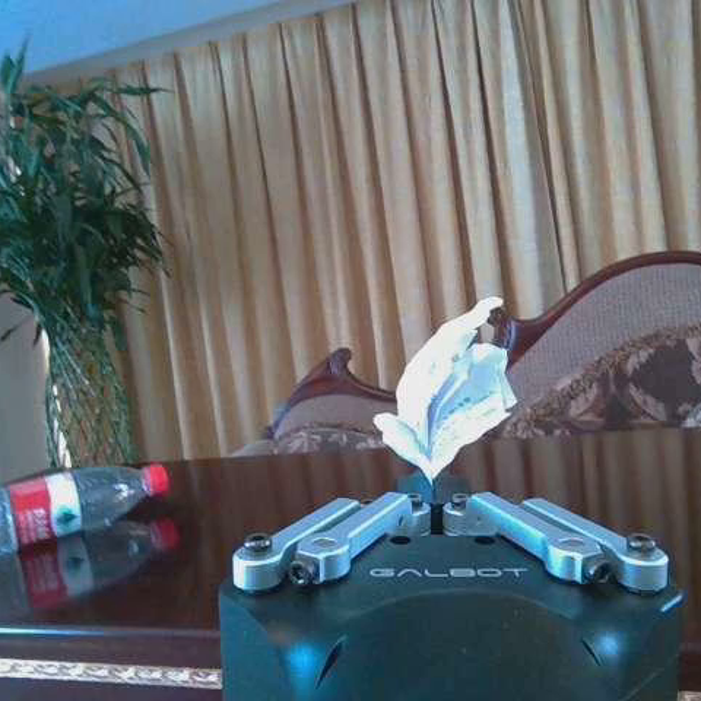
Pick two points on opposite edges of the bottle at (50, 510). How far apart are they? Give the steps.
True span ≈ 5.8 cm
Endpoints: (42, 478), (57, 536)
Apparent span = √((57 − 42)² + (536 − 478)²) = 60 px
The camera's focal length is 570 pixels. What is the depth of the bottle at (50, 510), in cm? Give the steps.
Distance from the camera = focal length × true span ÷ apparent span = 570 × 5.8 ÷ 60 = 55.1 cm
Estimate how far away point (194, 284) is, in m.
2.76
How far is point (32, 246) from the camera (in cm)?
199.9
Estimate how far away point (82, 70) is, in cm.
270.2
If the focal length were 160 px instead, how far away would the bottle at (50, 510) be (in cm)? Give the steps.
Distance from the camera = focal length × true span ÷ apparent span = 160 × 5.8 ÷ 60 = 15.5 cm
